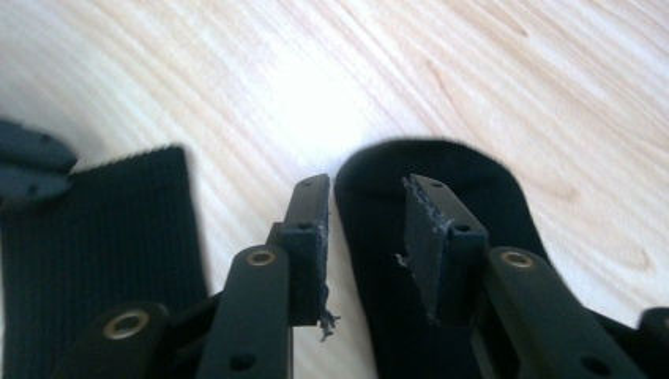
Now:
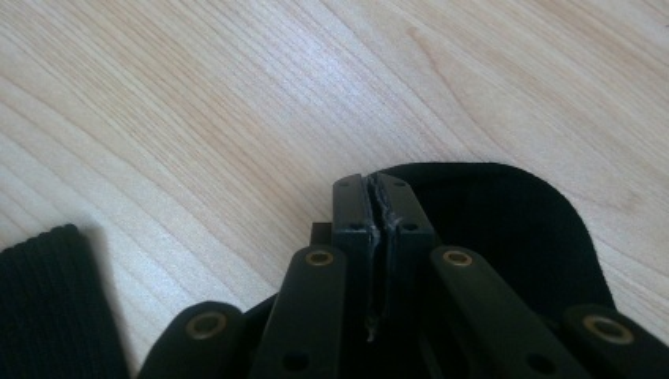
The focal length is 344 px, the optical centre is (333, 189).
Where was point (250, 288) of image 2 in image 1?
hidden
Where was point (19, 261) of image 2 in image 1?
[141, 166]
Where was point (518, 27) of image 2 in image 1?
[500, 71]
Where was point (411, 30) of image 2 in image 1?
[428, 62]
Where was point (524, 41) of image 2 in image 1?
[504, 80]
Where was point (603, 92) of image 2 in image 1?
[556, 120]
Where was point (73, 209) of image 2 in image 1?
[180, 140]
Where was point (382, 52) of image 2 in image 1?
[407, 73]
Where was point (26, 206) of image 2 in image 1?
[147, 133]
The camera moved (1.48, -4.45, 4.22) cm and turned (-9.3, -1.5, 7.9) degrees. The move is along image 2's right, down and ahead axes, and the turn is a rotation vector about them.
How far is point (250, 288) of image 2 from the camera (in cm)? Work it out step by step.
In image 1: hidden, so can't triangulate
Depth by eye ≈ 10.9 cm
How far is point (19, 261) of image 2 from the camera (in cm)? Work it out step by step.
In image 1: (141, 166)
Lens distortion: small
Without the rotation = (141, 166) rotated by (9.3, 1.5, -7.9) degrees = (144, 136)
Shift in x = 144 - 19 = 125 px
Pixels from centre = 144 - 333 = -189 px
Depth = (focal length · move right - pixels from centre · move ahead) / shift = (344 · 1.48 - (-189) · 4.22) / 125 = (509.12 - (-797.58)) / 125 = 1306.7 / 125 = 10.5 cm
